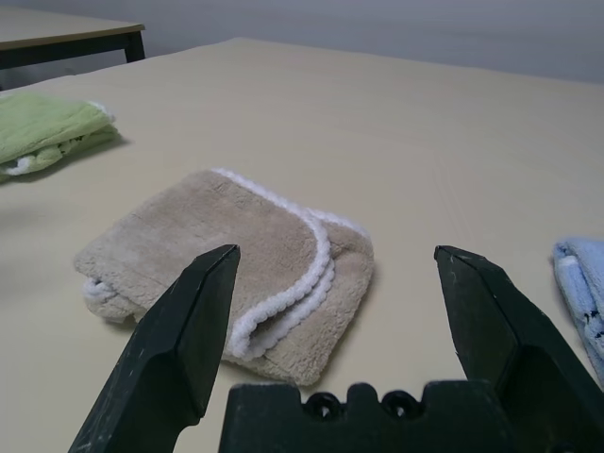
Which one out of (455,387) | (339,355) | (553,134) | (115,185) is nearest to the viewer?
(455,387)

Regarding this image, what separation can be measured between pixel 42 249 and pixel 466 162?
0.376m

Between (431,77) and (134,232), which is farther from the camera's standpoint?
(431,77)

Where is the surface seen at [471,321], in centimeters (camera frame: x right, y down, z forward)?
(4.6, 2.3, 9.6)

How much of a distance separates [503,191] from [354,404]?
0.329 meters

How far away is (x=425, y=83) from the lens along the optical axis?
624 mm

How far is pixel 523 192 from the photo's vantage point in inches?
12.99

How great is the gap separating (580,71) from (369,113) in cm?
54.8

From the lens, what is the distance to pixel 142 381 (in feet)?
0.227

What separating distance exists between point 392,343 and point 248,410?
0.146 metres

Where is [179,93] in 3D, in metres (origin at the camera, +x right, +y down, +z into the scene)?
(-0.168, -0.200, 0.537)

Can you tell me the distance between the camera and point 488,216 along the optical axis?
0.968 ft

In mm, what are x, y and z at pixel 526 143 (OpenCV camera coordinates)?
(269, -102, 426)

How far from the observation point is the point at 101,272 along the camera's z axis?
200 mm

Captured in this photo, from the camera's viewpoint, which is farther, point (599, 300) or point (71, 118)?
point (71, 118)

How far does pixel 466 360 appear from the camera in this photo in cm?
9.6

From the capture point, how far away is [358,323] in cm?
20.3

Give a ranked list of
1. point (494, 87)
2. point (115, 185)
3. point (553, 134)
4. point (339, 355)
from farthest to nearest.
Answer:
point (494, 87), point (553, 134), point (115, 185), point (339, 355)

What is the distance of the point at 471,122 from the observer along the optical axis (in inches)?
18.78

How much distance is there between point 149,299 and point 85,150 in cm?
25.8

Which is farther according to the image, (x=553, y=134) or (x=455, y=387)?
(x=553, y=134)

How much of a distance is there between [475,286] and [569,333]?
0.152 m

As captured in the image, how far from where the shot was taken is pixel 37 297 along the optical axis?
209mm
